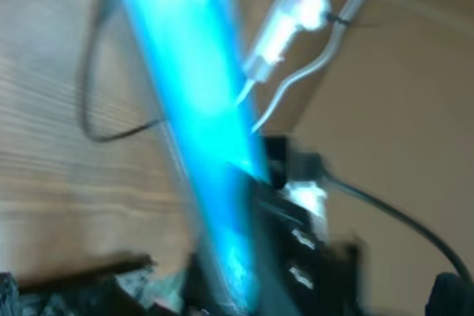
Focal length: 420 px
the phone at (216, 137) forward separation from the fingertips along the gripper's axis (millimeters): 77
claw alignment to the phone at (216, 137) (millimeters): left by 3 / up by 3
